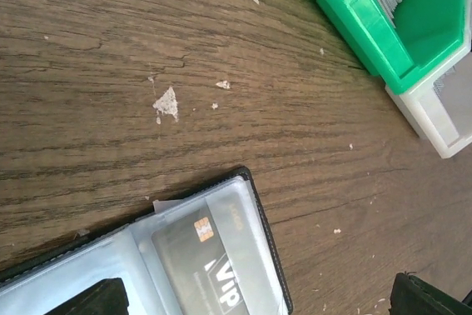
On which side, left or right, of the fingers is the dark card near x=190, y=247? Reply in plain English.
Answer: The lateral correction needed for the dark card near x=190, y=247 is to the left.
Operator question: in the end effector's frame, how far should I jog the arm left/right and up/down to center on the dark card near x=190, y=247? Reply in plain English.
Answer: In the gripper's frame, pointing the fingers straight at the dark card near x=190, y=247 calls for a shift of 3.4 centimetres left and 2.9 centimetres down.
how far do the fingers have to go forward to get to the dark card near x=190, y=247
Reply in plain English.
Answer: Only counting the approach direction, the dark card near x=190, y=247 is forward of the fingertip plane by 6.2 centimetres.
